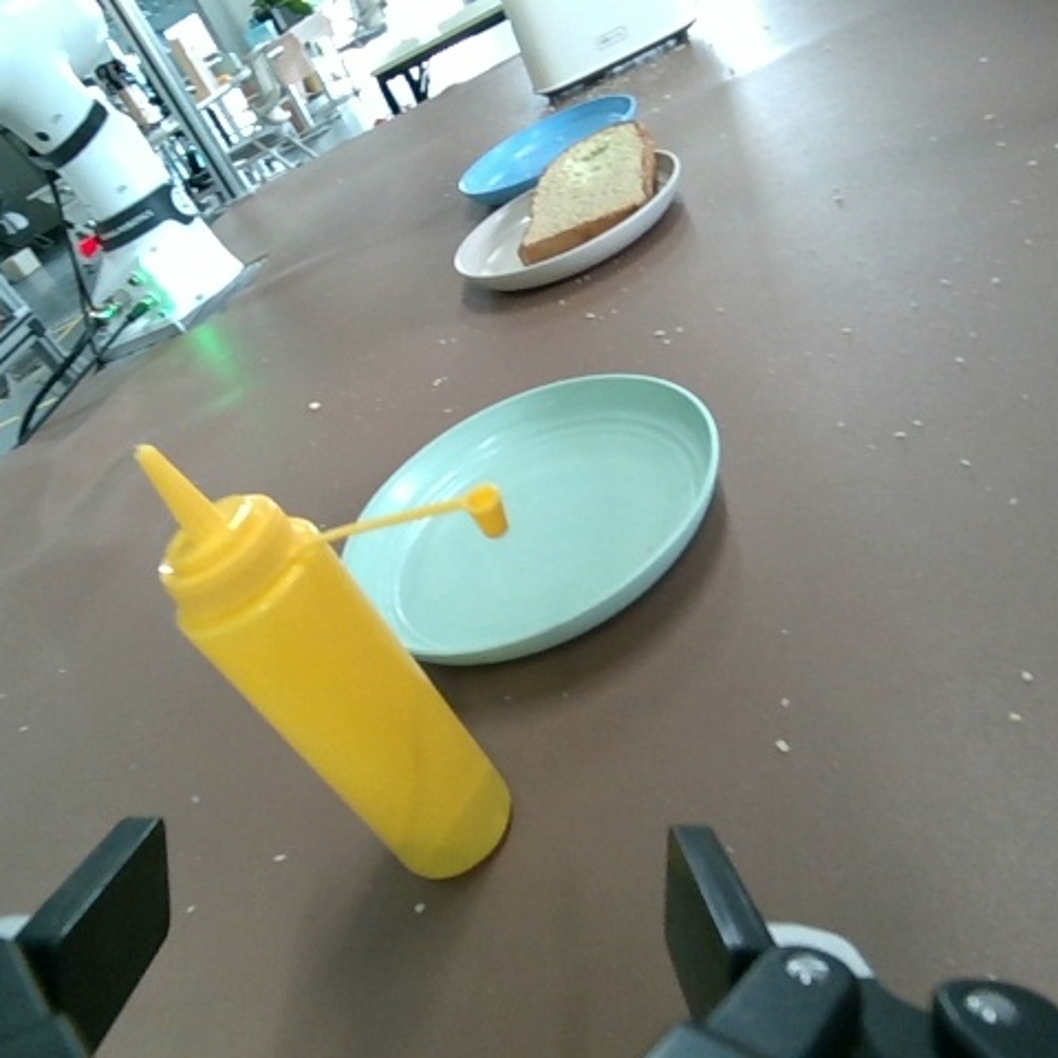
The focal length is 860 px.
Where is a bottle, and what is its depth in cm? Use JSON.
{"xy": [272, 607], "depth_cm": 22.7}
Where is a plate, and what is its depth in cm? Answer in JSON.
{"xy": [600, 461], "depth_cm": 44.2}
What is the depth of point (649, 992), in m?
0.244
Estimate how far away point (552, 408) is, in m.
0.482
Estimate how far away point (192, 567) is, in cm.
22.5
